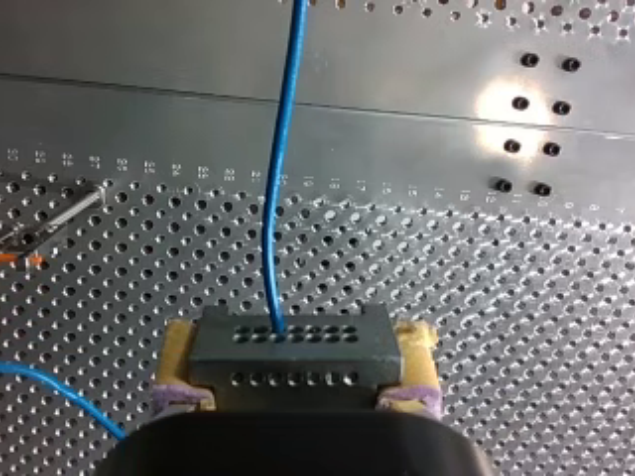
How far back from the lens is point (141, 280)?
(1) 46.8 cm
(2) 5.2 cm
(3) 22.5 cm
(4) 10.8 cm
(1) 46.8 cm
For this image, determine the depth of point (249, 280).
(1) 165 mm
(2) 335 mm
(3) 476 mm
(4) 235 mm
(3) 476 mm
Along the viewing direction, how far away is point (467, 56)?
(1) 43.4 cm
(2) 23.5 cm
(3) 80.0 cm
(1) 43.4 cm
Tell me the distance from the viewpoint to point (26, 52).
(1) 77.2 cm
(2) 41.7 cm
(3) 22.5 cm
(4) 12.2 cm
(2) 41.7 cm
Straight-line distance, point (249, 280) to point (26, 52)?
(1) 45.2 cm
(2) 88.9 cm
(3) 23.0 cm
(3) 23.0 cm
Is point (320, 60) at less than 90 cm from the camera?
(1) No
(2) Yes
(2) Yes
